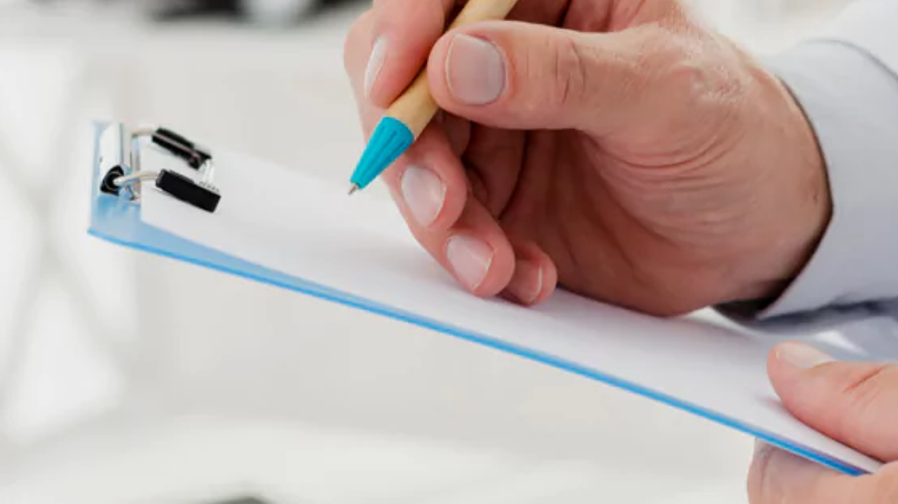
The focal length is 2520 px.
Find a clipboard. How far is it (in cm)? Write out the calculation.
Pixel: (412, 288)
Edges: (95, 162), (879, 464)
Size in pixels = √((879 - 95)² + (464 - 162)²) = 840 px
Physical size ≈ 23.1 cm
Depth = focal length × physical size / size in pixels = 2520 × 23.1 / 840 = 69.3 cm
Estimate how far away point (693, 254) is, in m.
0.837
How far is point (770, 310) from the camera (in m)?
0.872
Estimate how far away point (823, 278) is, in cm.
86.6
